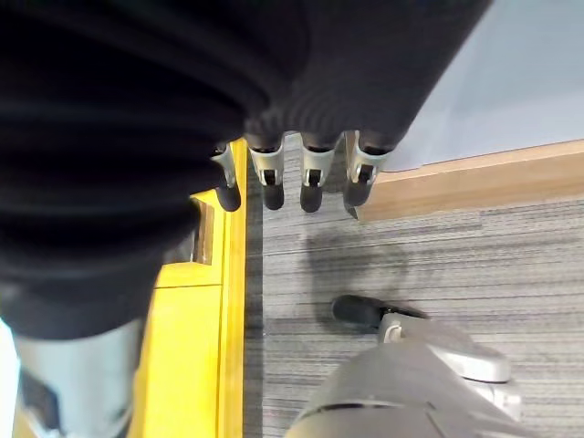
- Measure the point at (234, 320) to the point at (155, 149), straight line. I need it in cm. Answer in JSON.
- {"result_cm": 39.5}
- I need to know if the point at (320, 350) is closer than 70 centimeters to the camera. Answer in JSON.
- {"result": true}
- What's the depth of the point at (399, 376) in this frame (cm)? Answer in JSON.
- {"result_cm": 16.4}
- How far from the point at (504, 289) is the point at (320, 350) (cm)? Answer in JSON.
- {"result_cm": 34.8}
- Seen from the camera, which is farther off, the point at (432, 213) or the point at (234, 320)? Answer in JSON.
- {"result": "point at (432, 213)"}
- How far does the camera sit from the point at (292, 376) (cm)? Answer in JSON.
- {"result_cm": 57.4}
